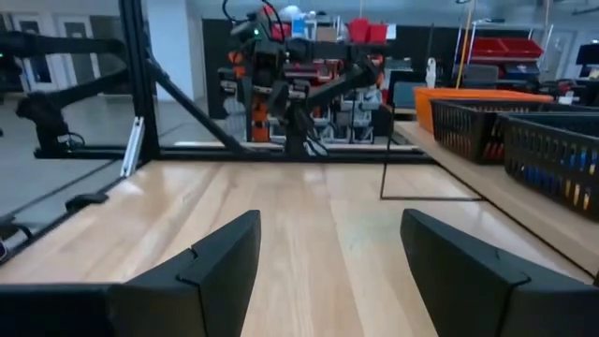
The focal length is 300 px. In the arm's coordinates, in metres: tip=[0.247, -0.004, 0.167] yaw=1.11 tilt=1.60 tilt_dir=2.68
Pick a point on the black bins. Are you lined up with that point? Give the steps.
Black bins: pixel (552, 151)
Going straight down, the gripper lands: below the picture
Error right in the picture ~ 0.167 m
Error up in the picture ~ 0.109 m
Picture right, in the arm's axes = (cos(yaw), sin(yaw)) = (cos(1.11), sin(1.11)) = (0.445, 0.896)
Picture up, in the arm's axes = (-sin(yaw), cos(yaw)) = (-0.896, 0.445)
Move = error right * picture right + error up * picture up = 0.167 * (0.445, 0.896) + 0.109 * (-0.896, 0.445) = (-0.023, 0.198) m
New position = tip + move = (0.247, -0.004) + (-0.023, 0.198) = (0.224, 0.194) m
Length of the move = sqrt((-0.023)**2 + 0.198**2) = 0.199 m
Lined up (within 0.02 m)? 0.199 >= 0.02, so no
